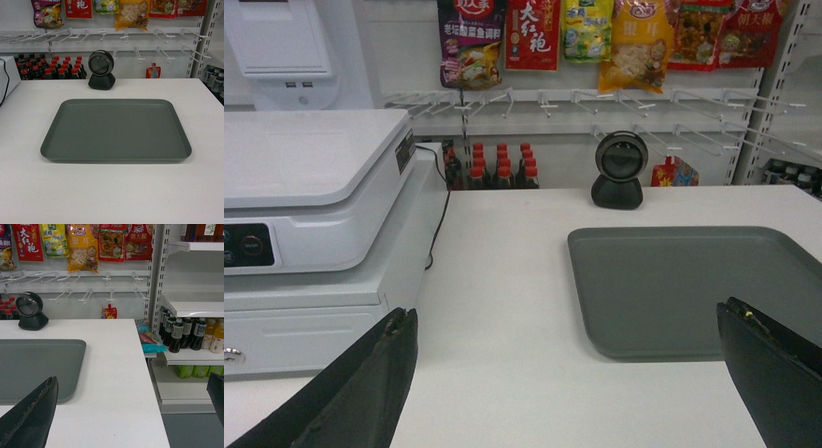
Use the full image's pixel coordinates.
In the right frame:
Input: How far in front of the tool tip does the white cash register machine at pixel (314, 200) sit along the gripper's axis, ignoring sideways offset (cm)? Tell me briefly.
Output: The white cash register machine at pixel (314, 200) is 19.1cm ahead.
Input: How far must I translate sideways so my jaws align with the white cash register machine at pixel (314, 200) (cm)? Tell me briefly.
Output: From here, 17.7cm to the left.
